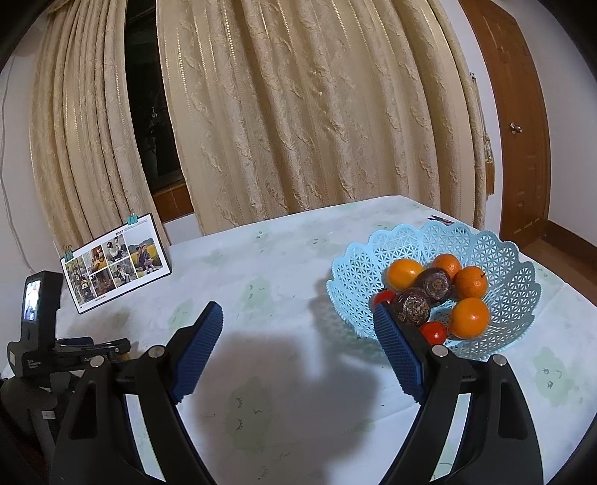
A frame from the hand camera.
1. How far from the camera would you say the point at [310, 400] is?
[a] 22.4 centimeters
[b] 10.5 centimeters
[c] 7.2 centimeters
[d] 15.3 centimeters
[d]
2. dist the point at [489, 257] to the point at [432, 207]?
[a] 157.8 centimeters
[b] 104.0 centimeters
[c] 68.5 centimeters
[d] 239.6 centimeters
[c]
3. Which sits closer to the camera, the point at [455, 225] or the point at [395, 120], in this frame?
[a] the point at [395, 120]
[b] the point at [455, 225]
[b]
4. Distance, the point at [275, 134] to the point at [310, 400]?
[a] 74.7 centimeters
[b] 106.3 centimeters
[a]
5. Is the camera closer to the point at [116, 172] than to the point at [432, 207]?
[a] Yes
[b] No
[a]
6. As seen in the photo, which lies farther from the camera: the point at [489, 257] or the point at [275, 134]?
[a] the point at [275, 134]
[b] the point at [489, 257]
[a]
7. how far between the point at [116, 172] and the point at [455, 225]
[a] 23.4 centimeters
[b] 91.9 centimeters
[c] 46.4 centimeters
[b]
